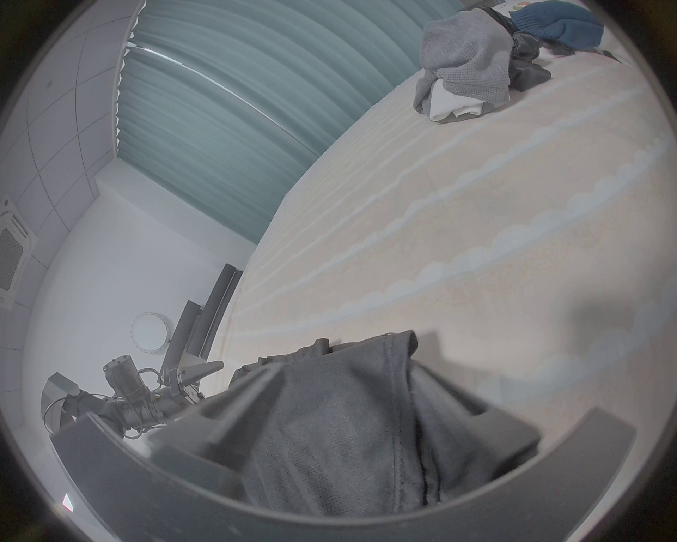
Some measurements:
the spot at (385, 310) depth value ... 0.14 m.
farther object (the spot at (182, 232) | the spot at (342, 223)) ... The spot at (182, 232).
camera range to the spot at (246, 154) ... 1.40 m.
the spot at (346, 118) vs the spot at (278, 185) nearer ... The spot at (346, 118).
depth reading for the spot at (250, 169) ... 1.53 m.
